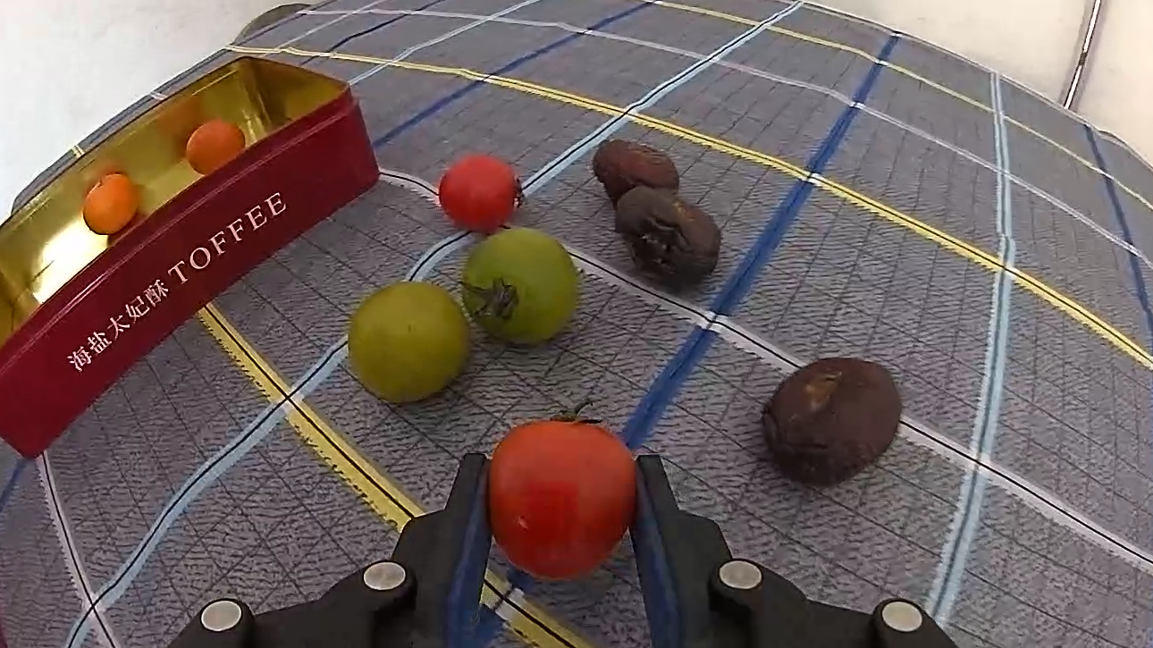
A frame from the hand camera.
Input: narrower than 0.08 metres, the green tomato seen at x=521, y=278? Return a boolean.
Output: True
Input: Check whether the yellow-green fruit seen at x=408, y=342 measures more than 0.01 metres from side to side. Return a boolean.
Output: True
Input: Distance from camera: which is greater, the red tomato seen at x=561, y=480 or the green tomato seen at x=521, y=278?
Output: The green tomato
